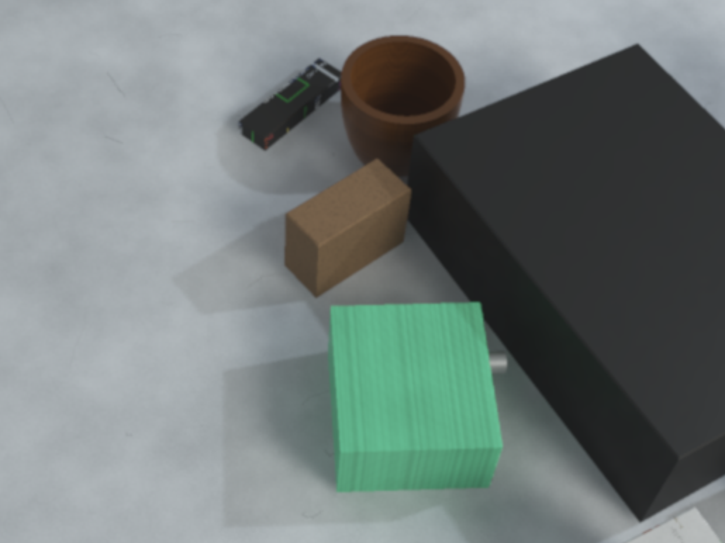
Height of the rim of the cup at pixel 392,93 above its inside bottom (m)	0.05 m
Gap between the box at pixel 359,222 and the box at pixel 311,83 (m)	0.06 m
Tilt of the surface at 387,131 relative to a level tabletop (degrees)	89 degrees
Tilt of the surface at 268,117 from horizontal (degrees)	0 degrees
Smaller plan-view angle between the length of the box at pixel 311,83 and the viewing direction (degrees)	35 degrees
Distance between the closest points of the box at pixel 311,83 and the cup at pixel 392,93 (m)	0.02 m
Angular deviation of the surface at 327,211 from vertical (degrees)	90 degrees
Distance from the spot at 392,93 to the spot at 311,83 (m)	0.04 m
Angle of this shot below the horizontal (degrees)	54 degrees
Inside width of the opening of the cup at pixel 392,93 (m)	0.05 m
